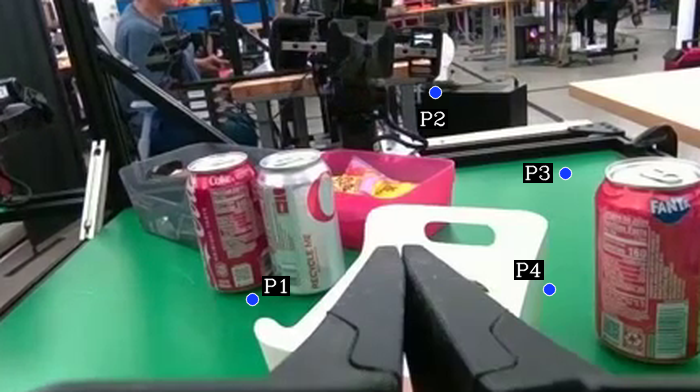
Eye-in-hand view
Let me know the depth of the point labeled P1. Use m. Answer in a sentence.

The point labeled P1 sits about 0.479 m away.

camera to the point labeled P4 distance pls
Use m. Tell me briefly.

0.438 m, roughly.

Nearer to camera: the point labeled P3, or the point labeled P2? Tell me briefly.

Should be the point labeled P3.

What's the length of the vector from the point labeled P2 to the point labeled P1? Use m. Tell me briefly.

Somewhere around 2.442 m.

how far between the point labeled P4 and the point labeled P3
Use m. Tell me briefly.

roughly 0.291 m

